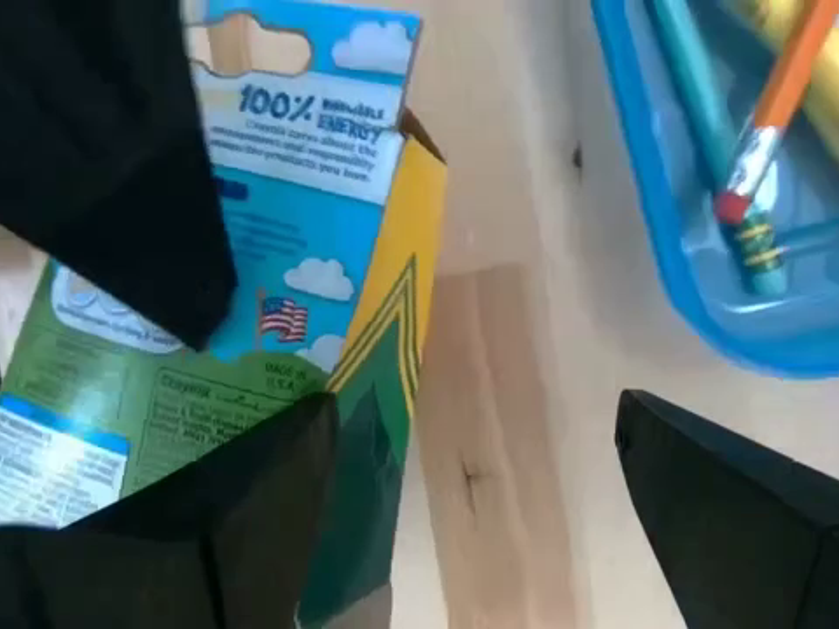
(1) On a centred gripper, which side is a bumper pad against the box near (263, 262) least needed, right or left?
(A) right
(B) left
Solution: (A)
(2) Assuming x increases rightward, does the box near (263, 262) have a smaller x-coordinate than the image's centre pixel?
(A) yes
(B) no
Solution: (A)
